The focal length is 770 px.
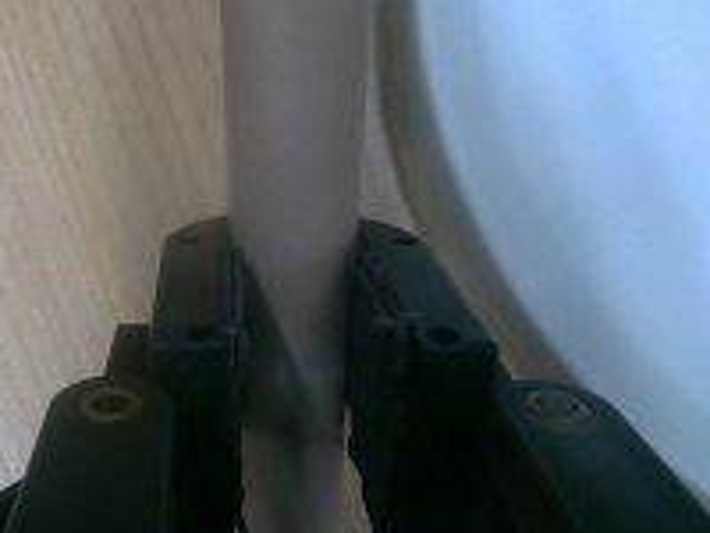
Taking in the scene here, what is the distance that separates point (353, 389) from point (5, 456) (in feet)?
0.226

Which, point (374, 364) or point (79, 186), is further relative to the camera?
point (79, 186)

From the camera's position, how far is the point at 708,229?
0.496ft

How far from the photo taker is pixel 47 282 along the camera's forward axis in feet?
0.422

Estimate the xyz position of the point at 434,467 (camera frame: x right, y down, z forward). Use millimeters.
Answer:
(8, 20, 80)

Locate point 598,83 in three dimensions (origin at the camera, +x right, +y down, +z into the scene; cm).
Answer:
(4.3, -3.3, 14.8)

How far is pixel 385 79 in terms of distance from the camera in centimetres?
14.9

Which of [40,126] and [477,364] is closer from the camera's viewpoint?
[477,364]

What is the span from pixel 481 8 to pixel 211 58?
1.94 inches

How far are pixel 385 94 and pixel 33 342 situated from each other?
0.079m

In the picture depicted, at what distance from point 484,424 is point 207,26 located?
0.096 metres

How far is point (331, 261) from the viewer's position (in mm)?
91

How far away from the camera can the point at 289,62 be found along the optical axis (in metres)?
0.078

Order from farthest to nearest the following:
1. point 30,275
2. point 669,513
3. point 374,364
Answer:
point 30,275, point 374,364, point 669,513

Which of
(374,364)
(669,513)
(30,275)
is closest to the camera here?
(669,513)

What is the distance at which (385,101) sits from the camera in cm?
14.8

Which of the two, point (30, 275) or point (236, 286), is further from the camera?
point (30, 275)

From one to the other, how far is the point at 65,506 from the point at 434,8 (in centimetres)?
11.1

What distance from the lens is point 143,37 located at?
0.138 meters

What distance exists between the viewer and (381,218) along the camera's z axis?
0.478 feet

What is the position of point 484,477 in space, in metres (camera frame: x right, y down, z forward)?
(0.012, 0.020, 0.079)

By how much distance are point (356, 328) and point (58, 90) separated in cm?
7.7

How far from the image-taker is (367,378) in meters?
0.088
